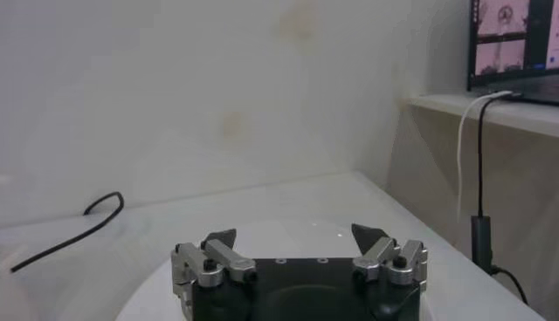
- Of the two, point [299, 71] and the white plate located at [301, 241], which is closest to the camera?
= white plate located at [301, 241]
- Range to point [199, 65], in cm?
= 54.6
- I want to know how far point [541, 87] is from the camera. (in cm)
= 50.8
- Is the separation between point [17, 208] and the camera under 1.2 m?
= yes
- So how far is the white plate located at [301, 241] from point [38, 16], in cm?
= 56.2
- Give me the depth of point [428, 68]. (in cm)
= 64.6
